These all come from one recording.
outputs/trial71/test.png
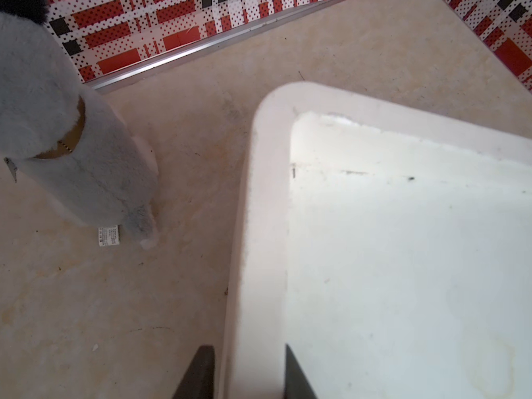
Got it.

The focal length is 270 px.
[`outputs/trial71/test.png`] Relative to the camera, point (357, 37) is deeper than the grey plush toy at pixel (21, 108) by thirty-four centimetres.
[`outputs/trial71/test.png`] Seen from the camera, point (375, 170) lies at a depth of fourteen centimetres.
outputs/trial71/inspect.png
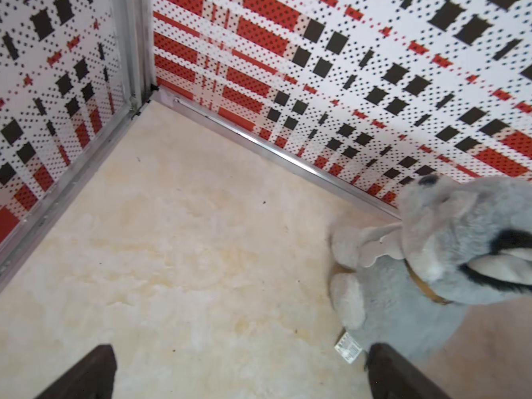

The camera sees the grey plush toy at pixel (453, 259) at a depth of twenty-three centimetres.
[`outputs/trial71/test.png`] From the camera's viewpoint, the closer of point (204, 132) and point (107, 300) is point (107, 300).
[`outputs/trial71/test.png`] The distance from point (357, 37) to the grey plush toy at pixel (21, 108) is fifty-three centimetres.
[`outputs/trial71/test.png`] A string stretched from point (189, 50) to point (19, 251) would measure thirty-nine centimetres.
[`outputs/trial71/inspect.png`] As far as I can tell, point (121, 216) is thirty-two centimetres from the camera.
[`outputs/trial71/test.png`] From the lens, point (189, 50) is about forty-seven centimetres away.
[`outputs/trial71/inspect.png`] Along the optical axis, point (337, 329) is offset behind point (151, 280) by five centimetres.
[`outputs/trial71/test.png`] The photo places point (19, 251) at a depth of thirty-one centimetres.
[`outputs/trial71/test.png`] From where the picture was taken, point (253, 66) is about forty-seven centimetres away.
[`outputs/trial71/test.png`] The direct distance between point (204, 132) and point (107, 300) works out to twenty-six centimetres.
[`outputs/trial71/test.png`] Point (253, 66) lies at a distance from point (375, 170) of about thirty-nine centimetres.
